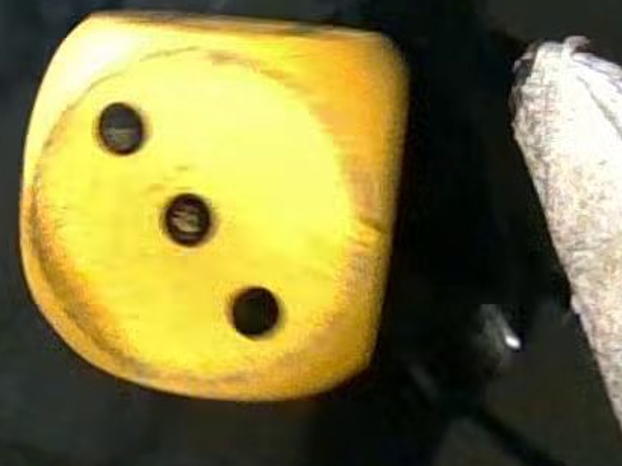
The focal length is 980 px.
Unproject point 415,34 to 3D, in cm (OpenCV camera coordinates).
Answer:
(1.7, -3.4, 17.3)

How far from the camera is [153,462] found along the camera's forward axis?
19.0cm

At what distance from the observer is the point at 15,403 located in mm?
191

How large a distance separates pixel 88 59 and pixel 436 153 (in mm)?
74

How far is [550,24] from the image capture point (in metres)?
0.171

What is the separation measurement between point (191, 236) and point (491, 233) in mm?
70

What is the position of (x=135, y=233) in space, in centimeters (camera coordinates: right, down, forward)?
(-2.2, 0.0, 12.3)

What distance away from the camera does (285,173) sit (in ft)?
0.394

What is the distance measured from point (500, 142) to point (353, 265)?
0.192 ft

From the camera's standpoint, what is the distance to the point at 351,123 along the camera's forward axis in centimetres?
12.0

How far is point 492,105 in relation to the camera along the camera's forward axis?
17.3 centimetres

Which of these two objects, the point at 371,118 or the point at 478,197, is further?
the point at 478,197

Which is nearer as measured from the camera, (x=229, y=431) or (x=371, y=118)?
(x=371, y=118)

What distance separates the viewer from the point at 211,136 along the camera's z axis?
0.391 ft

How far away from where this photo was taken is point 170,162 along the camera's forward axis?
0.394 feet

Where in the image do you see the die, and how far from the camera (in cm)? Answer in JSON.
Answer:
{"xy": [214, 205], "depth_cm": 12.2}
